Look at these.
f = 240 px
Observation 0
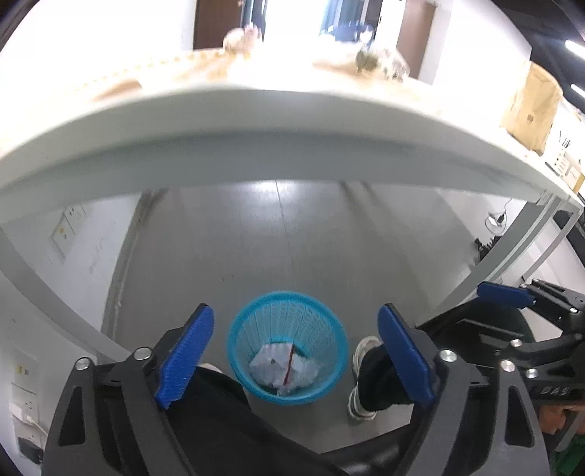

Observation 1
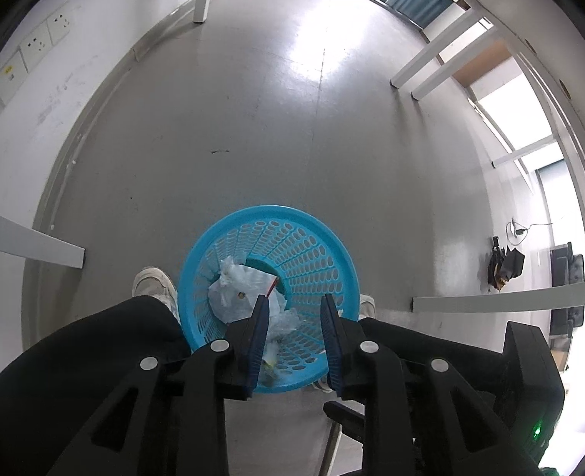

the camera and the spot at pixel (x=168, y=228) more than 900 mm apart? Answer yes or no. No
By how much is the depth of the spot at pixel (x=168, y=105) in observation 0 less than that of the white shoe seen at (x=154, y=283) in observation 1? 347 mm
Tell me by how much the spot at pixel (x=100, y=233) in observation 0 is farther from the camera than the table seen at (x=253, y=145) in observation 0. 527 mm
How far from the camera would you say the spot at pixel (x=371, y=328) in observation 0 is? 780 mm
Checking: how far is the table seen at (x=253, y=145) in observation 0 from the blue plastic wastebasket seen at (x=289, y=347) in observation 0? 621 mm
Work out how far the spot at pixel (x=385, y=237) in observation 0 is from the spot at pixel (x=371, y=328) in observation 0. 514 mm
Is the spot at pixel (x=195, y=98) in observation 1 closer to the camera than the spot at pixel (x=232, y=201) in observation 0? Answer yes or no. Yes
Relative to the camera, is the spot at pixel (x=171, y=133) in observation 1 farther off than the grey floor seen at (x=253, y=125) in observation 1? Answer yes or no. No
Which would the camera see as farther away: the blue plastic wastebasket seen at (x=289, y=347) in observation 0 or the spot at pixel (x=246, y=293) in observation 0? The spot at pixel (x=246, y=293) in observation 0
